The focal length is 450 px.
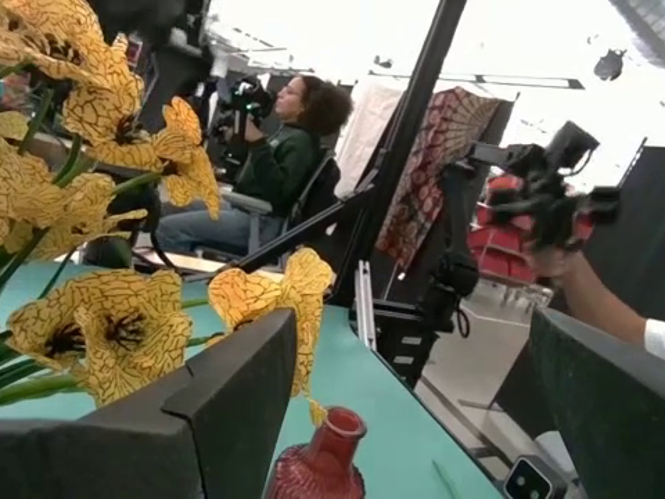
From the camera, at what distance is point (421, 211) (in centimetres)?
300.1

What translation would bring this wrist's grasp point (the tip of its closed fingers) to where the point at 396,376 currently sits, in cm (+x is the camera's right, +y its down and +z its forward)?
(7.3, 16.5, 53.7)

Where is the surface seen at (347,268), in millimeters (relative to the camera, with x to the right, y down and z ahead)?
(27, 33, 787)

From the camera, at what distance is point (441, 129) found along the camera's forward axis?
305.6 cm

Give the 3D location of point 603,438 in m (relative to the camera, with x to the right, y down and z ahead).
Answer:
(0.048, 0.033, 0.074)

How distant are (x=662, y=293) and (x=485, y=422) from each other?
45.87 inches

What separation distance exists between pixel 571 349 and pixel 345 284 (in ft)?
2.345

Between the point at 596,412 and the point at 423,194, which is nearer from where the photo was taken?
the point at 596,412

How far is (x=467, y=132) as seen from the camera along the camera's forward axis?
2835 millimetres

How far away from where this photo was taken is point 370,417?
1.700ft

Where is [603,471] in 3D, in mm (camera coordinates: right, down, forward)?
(48, 39, 74)

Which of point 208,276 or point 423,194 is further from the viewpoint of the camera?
point 423,194

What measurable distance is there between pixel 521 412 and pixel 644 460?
9.098 feet

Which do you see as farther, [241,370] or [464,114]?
[464,114]

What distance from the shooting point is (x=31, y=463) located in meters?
0.037

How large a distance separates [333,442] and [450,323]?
737 mm

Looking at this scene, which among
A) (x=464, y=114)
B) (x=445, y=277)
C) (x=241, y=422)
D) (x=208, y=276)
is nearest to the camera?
(x=241, y=422)

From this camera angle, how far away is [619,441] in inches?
2.73

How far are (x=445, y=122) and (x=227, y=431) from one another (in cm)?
321.4

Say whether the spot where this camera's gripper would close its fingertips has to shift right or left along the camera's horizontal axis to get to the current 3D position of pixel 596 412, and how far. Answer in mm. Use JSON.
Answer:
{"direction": "right", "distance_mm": 26}

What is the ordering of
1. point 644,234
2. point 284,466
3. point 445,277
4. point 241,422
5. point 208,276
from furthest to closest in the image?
point 644,234, point 445,277, point 208,276, point 284,466, point 241,422

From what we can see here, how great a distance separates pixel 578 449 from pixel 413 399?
0.538 meters

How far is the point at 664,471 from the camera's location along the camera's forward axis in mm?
60

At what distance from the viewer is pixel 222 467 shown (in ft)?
0.220

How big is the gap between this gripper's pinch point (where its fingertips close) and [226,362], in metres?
0.050

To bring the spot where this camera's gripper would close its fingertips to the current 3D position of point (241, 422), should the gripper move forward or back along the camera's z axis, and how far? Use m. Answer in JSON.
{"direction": "back", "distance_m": 0.035}

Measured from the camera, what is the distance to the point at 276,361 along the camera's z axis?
0.089 meters
